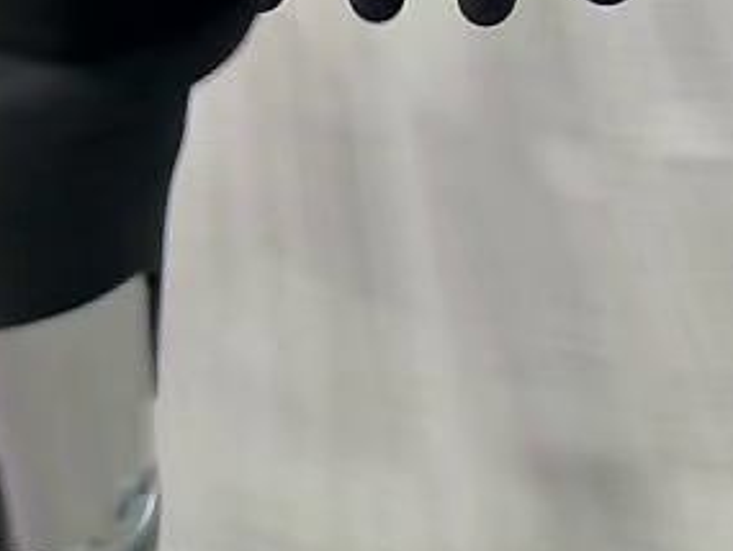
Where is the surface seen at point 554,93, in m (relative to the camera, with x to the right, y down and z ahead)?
(0.169, -0.165, 0.713)

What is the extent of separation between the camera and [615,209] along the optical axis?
66.4cm

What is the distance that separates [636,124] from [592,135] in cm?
3.8

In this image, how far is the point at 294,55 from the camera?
0.904 m

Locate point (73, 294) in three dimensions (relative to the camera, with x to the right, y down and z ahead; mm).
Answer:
(-23, 1, 67)

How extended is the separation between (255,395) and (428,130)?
0.323m

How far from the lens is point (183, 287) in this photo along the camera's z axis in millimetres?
938

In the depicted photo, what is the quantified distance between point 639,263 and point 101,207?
2.066 ft

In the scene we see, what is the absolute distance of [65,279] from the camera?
6.5cm

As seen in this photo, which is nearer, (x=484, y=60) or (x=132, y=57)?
(x=132, y=57)

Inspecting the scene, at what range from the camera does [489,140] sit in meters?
0.743

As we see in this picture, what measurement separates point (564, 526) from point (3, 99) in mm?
653

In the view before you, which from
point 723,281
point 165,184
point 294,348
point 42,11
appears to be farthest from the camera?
point 294,348

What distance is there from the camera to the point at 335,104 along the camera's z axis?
2.817 ft

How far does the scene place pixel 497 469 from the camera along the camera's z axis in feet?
2.254

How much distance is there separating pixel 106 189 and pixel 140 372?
22mm

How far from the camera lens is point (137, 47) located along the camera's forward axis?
0.193 feet

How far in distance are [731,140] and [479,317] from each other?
0.839 ft

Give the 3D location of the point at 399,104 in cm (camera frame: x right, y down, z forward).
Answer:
(3.4, -17.5, 81.0)

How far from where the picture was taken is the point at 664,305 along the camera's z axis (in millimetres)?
631

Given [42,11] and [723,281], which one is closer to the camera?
[42,11]

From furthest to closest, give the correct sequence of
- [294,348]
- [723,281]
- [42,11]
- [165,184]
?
[294,348]
[723,281]
[165,184]
[42,11]

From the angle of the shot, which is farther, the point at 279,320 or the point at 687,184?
the point at 279,320
